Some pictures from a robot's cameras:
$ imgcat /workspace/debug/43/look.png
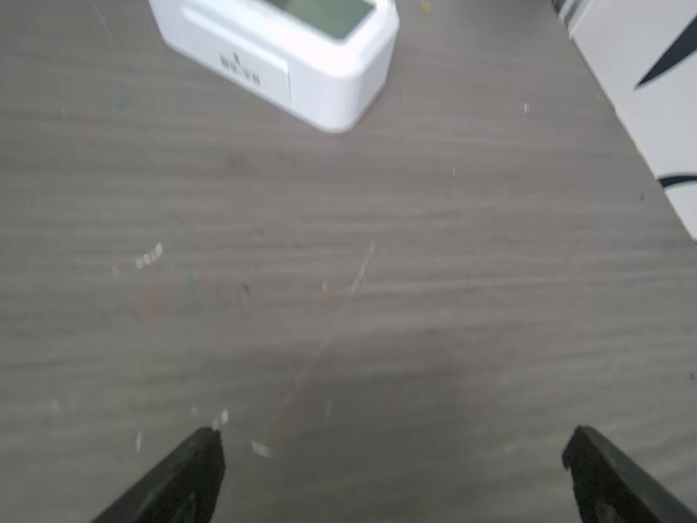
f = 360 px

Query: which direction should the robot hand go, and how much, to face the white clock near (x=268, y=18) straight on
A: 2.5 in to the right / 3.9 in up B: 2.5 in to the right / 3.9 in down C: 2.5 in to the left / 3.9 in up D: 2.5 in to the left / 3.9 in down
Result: C
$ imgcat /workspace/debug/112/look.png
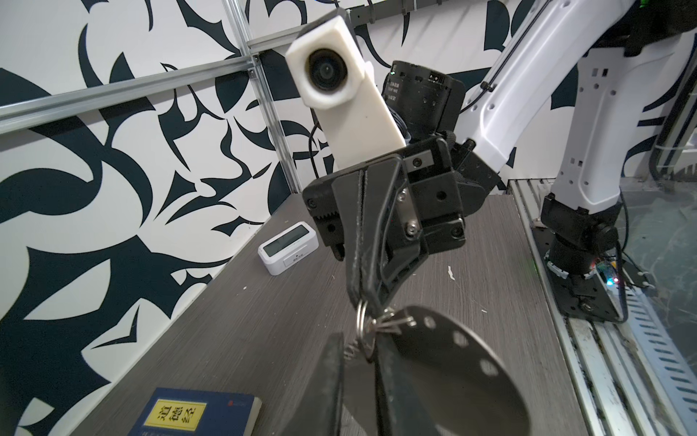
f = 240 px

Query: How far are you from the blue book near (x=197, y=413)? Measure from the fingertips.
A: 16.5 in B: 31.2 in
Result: A
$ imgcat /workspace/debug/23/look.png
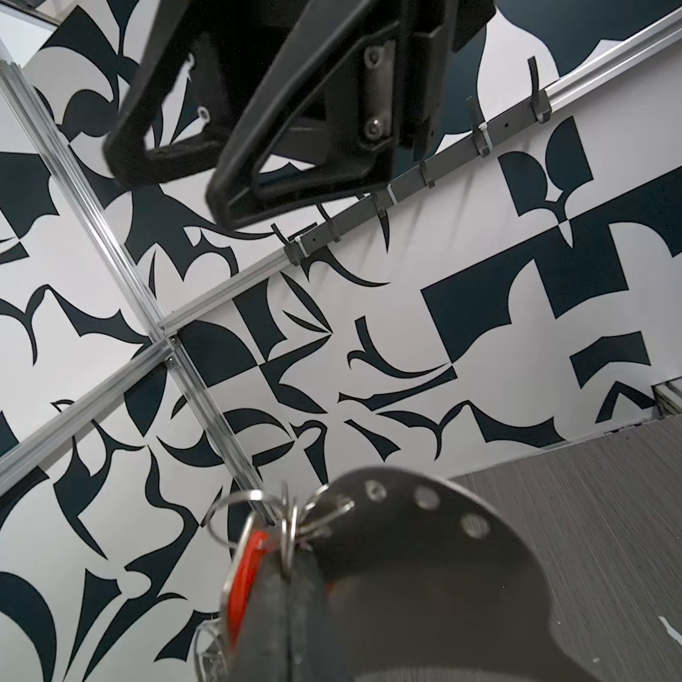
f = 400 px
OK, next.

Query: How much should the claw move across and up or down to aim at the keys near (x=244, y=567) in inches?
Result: 0.3 in to the left / 0.4 in up
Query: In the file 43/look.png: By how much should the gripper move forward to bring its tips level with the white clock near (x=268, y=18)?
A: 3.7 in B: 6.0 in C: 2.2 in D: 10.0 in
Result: B
